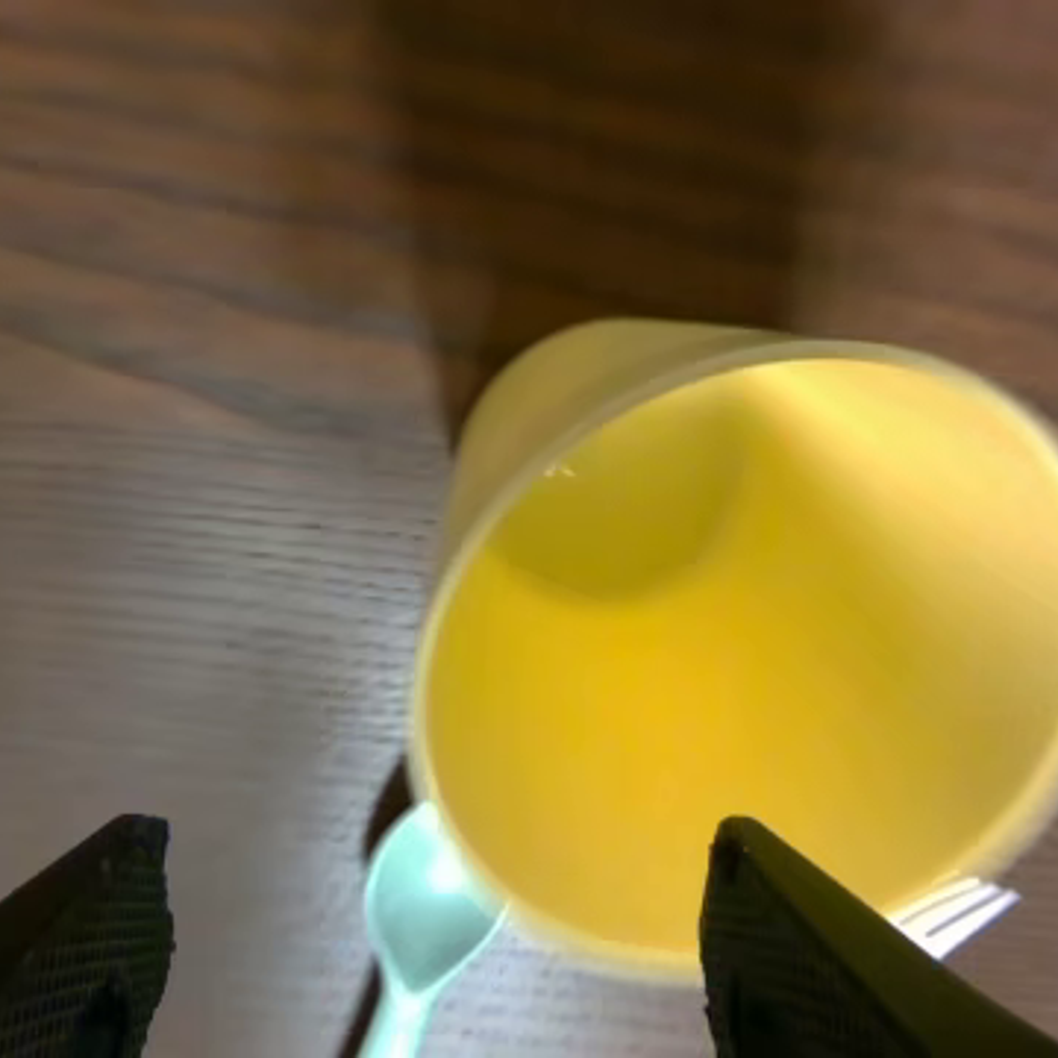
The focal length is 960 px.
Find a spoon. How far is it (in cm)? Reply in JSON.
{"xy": [430, 915], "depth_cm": 20.9}
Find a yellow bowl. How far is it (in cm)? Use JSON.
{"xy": [777, 618], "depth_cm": 15.8}
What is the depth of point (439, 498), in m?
0.181
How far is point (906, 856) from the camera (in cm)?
11.9
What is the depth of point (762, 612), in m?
0.162
